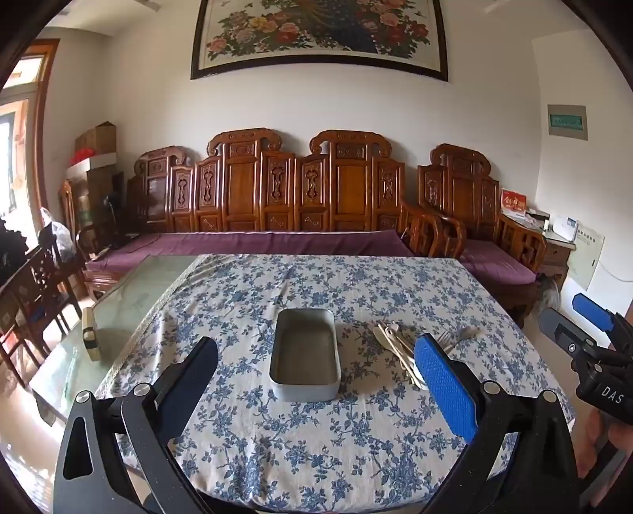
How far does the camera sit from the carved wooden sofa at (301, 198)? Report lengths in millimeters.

1475

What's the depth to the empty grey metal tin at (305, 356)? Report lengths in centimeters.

47.9

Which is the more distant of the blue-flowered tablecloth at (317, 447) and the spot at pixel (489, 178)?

spot at pixel (489, 178)

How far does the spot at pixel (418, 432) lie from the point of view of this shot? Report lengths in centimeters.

31.3

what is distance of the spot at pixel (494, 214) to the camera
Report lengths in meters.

1.423

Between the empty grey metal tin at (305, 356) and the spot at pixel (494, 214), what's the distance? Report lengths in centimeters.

174.5

